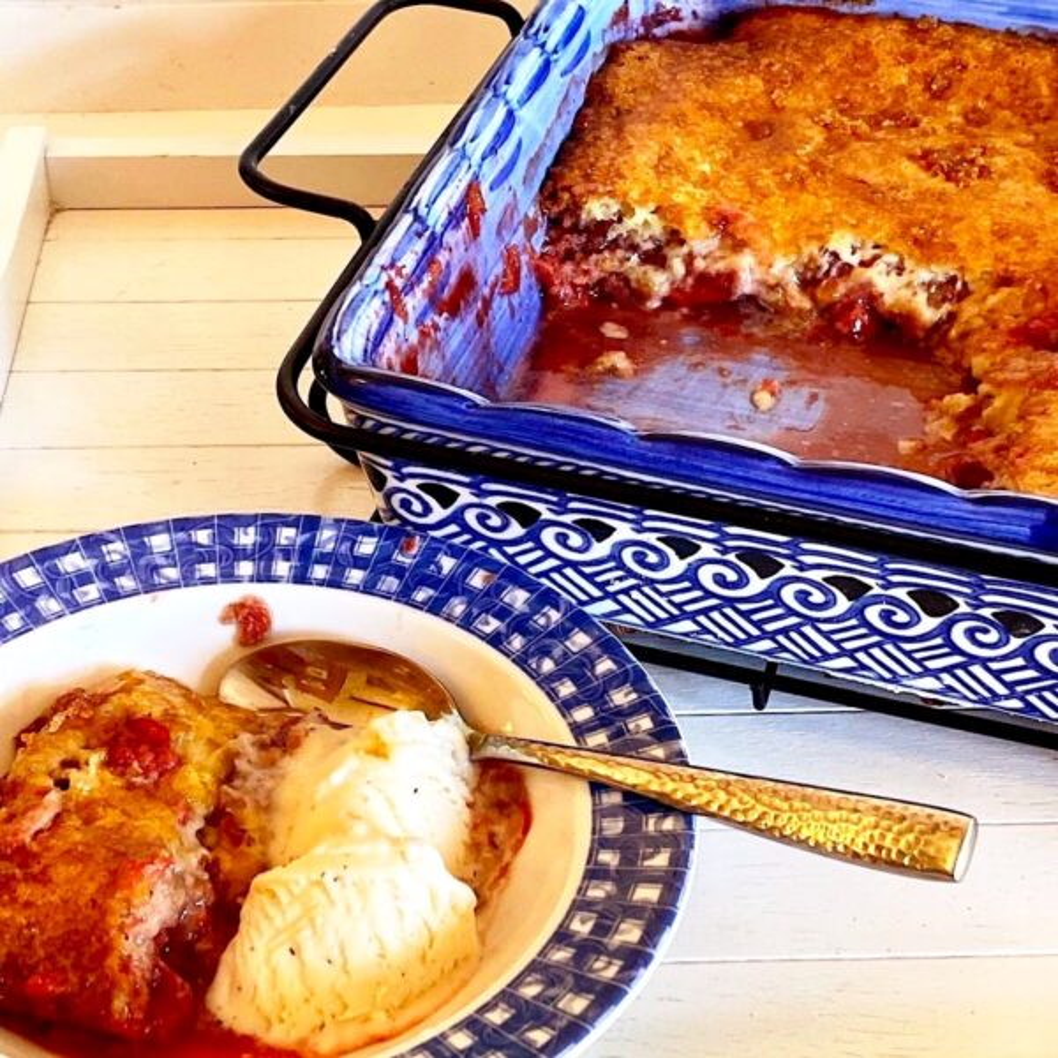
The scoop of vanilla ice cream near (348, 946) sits 539 mm from the camera.
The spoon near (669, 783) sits 552 mm from the camera.
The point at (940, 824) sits 534 mm from the camera.
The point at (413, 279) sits 669 mm from the camera.
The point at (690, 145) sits 760 mm from the camera.
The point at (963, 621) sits 588 mm from the camera.
